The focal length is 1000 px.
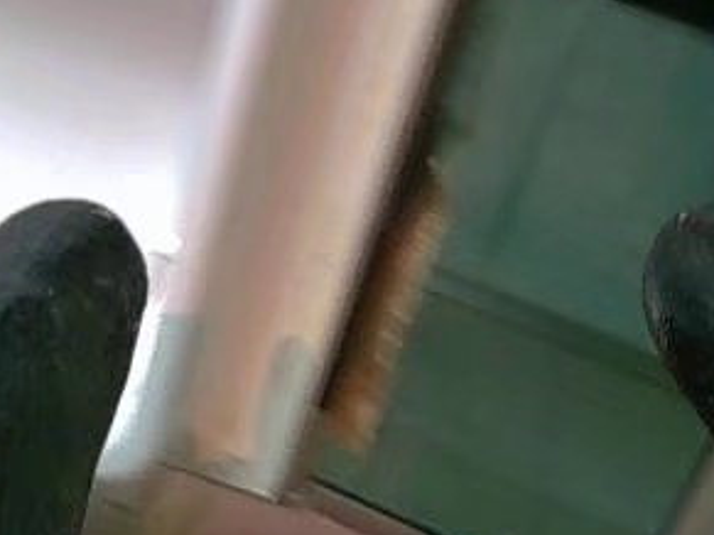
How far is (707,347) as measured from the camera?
0.090 meters

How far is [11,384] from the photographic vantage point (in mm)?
69

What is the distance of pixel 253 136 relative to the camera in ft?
1.001

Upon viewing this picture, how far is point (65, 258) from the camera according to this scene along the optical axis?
8.5 centimetres

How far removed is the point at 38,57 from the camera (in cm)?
32.6

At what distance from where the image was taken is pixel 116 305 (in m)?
0.096

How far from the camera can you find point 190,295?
323mm

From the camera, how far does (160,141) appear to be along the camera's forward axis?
1.084ft

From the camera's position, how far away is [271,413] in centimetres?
41.5
